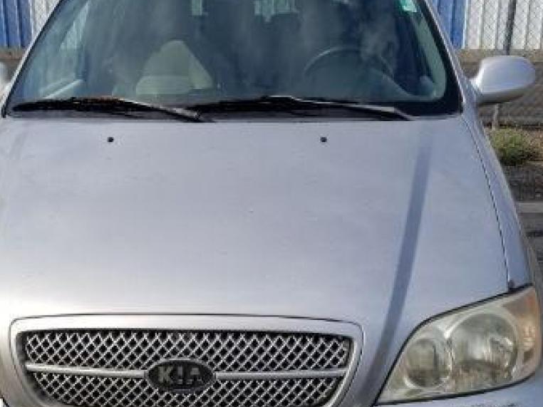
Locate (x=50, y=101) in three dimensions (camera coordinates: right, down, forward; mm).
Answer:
(-791, -365, 3355)

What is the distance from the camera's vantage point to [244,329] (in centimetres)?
218

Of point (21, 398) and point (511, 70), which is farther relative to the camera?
point (511, 70)

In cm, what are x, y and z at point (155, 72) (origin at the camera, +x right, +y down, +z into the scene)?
(-43, -49, 351)

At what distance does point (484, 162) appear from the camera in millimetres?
2976

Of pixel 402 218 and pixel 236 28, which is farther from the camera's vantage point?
pixel 236 28

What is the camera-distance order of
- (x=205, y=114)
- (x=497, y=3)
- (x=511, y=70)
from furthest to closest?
(x=497, y=3)
(x=511, y=70)
(x=205, y=114)

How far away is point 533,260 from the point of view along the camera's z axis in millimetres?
2674

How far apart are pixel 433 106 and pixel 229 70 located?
749 millimetres

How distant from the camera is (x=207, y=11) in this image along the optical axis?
3.69 m

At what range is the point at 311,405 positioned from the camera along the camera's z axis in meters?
2.21

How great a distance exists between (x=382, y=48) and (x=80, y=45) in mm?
1168

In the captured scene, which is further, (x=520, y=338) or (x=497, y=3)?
(x=497, y=3)

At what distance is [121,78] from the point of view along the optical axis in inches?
139

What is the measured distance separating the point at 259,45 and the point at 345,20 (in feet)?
1.23

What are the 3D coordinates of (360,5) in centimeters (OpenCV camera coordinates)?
(35, -78, 376)

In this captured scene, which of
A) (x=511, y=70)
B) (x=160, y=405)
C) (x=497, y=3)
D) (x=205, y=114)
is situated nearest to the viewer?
(x=160, y=405)

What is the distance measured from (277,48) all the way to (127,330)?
165cm

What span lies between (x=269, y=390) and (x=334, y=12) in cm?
193

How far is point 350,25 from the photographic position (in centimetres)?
366

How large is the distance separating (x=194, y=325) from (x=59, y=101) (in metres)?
1.46

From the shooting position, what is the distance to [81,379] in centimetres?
222

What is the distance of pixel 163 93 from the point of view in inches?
134
